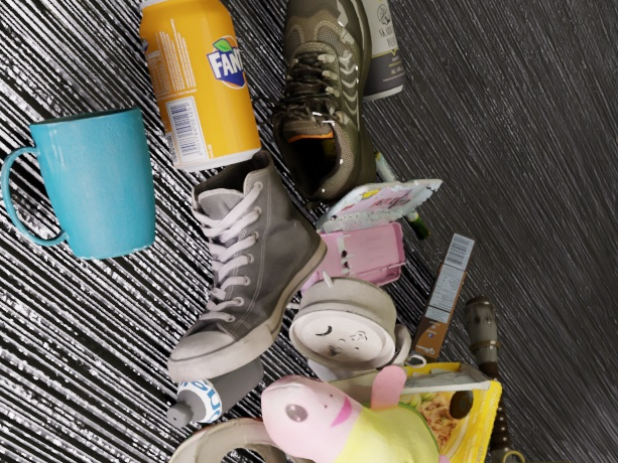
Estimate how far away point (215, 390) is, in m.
0.800
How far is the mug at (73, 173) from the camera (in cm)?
69.6
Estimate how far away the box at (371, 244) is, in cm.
101.1
